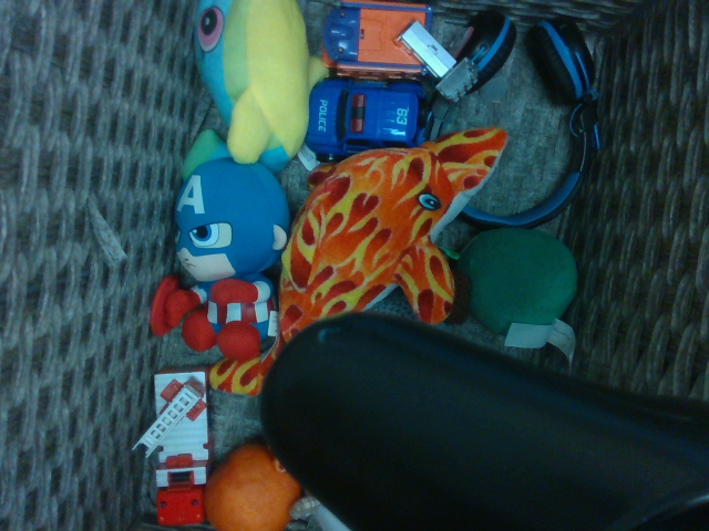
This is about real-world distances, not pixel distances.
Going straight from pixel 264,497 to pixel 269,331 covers 111 mm.
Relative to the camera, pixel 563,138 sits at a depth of 419 mm.
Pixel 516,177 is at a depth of 422 mm.
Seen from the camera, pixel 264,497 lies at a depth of 426 mm.
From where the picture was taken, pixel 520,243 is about 401 mm away.
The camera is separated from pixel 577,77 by 397 mm.
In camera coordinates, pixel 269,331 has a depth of 400 mm.
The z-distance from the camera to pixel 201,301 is 416 mm.
